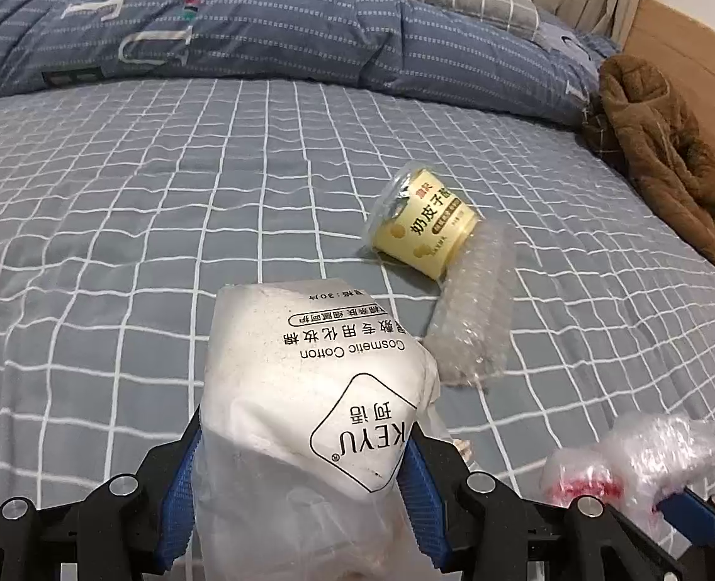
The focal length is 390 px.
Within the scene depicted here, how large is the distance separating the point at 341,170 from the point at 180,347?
288 millimetres

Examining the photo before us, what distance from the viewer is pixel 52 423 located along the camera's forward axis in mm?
167

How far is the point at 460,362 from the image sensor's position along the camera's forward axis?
0.793 feet

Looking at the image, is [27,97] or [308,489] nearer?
[308,489]

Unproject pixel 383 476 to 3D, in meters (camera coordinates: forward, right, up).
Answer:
(0.088, 0.008, -0.046)

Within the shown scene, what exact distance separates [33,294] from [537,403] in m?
0.398

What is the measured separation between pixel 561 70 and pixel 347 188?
78.1cm

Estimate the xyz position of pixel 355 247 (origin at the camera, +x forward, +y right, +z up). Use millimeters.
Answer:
(335, -2, 38)

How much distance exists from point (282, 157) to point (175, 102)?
273 mm

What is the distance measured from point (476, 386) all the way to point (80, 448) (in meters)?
0.260

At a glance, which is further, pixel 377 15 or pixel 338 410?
pixel 377 15

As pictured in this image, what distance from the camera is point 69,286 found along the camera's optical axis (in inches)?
9.35

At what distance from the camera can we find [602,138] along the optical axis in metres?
0.782

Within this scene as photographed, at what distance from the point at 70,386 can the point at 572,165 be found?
886mm

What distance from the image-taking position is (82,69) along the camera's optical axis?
0.548 m

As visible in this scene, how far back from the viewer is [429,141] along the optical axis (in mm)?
587

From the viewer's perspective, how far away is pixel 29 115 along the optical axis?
470mm

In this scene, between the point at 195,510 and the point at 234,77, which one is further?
the point at 234,77

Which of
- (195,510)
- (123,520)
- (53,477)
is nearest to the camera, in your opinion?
(123,520)

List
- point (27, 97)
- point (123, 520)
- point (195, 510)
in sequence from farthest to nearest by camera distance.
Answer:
point (27, 97)
point (195, 510)
point (123, 520)

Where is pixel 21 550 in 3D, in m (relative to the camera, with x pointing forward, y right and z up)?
(0.037, -0.058, -0.046)

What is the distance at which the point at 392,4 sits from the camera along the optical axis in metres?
0.610

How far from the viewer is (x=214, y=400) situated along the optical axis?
0.288ft
